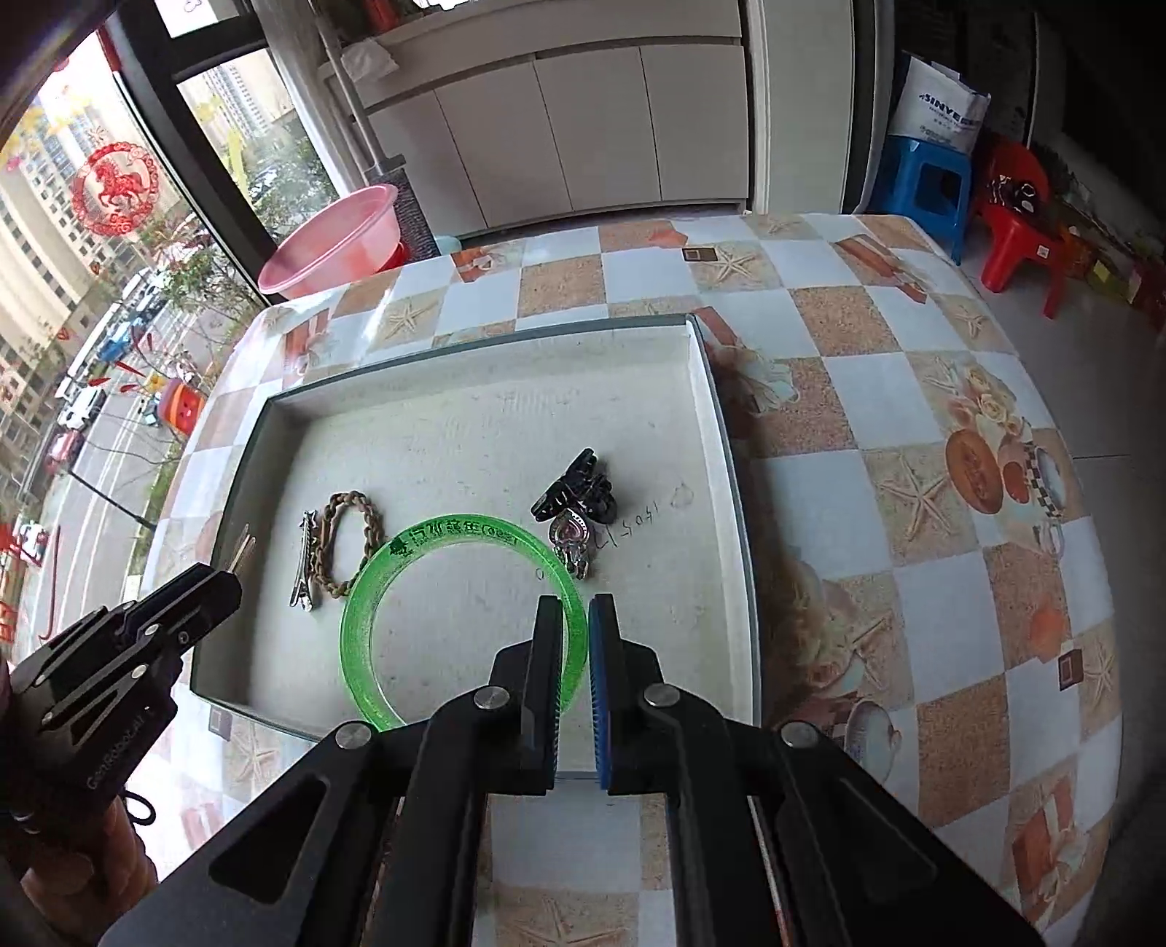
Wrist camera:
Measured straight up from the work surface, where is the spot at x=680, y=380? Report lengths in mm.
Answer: 0 mm
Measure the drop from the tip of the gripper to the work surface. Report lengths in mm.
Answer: 62 mm
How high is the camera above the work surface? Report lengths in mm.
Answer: 192 mm
